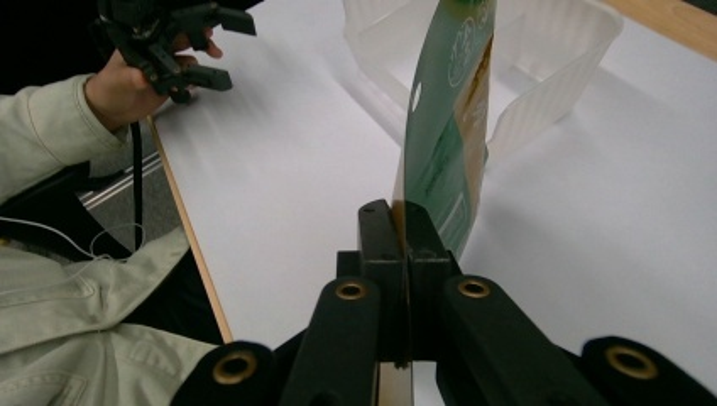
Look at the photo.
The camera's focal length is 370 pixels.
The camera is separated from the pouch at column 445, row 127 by 12.6 cm.
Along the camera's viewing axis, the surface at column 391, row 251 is 8.2 cm out.
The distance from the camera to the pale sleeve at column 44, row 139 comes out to 40.7 cm.
